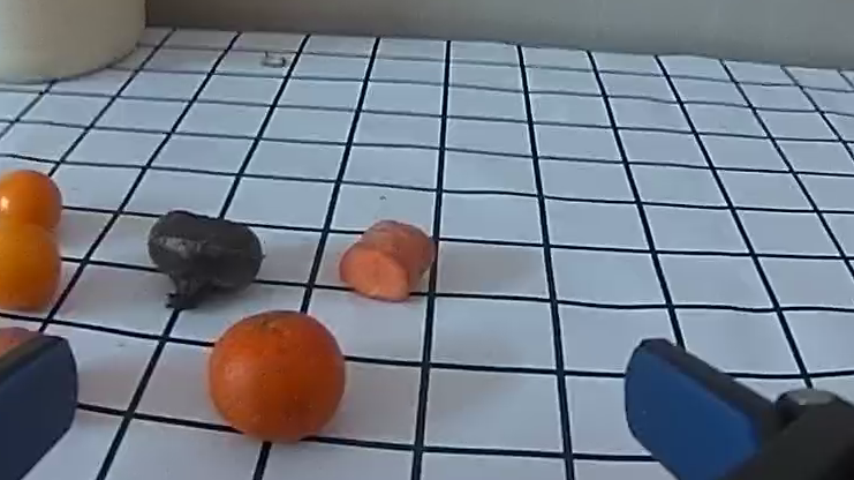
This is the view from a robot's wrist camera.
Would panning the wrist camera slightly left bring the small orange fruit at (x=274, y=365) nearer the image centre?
yes
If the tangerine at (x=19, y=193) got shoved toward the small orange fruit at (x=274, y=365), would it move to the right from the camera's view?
yes
